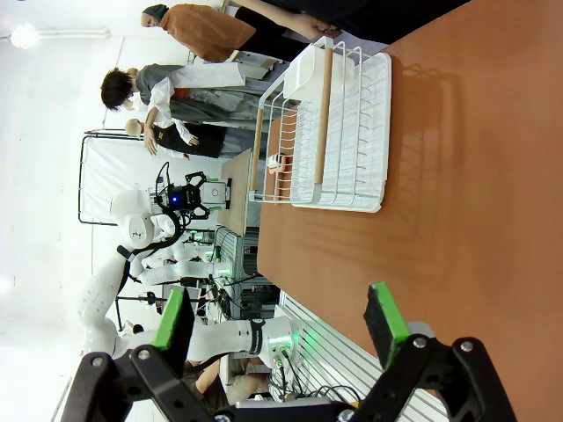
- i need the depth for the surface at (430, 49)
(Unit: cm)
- 46.5cm
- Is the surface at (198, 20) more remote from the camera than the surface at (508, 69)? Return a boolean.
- true
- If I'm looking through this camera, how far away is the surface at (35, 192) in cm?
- 261.1cm
